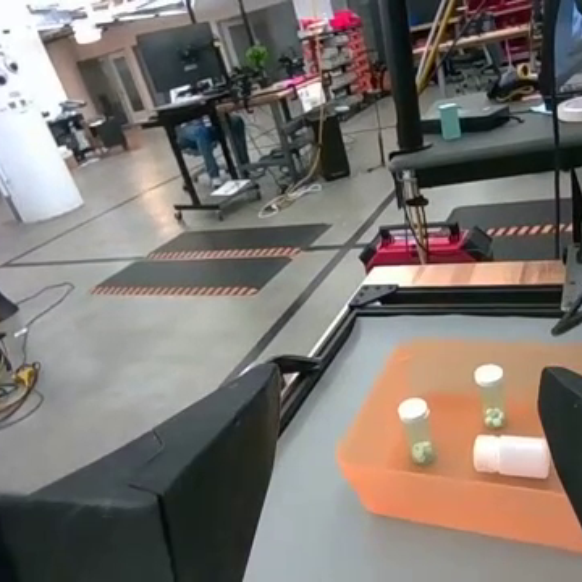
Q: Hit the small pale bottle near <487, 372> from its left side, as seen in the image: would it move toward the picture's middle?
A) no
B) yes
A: A
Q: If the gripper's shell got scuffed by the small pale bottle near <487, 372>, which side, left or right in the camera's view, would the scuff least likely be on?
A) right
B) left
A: B
